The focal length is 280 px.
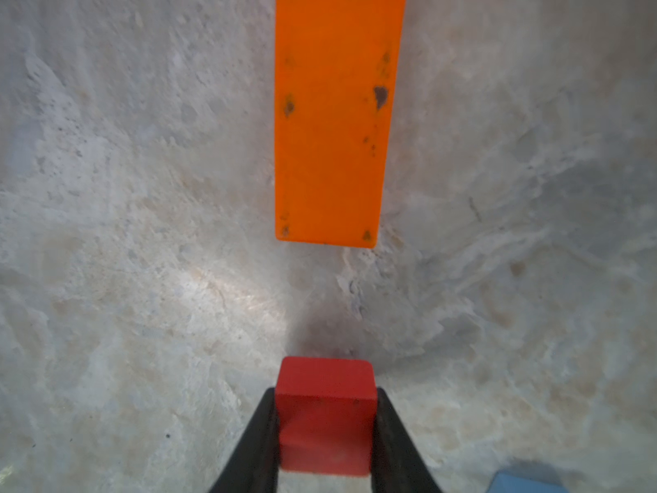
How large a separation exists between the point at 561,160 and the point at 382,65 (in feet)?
0.197

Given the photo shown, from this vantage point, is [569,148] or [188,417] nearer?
[569,148]

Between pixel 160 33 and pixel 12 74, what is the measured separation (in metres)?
0.051

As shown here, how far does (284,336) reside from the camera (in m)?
0.105

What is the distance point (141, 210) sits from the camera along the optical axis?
0.094 metres

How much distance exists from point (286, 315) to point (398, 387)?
0.051 m

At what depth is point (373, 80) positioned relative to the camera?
0.215 feet

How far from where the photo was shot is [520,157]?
81mm

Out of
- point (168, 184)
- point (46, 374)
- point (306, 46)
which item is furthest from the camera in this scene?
point (46, 374)

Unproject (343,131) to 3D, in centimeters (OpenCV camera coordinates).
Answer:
(0.4, -2.7, 6.9)

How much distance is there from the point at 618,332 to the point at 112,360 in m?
0.191

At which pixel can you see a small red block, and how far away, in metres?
(326, 409), 0.080 metres

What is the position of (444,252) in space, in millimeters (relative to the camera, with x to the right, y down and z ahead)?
(38, 2, 91)

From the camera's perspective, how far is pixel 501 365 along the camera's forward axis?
0.332 ft

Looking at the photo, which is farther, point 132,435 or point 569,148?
point 132,435

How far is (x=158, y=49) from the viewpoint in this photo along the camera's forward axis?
8.0 cm

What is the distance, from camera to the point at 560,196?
0.274 feet

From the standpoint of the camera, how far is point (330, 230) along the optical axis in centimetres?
7.7
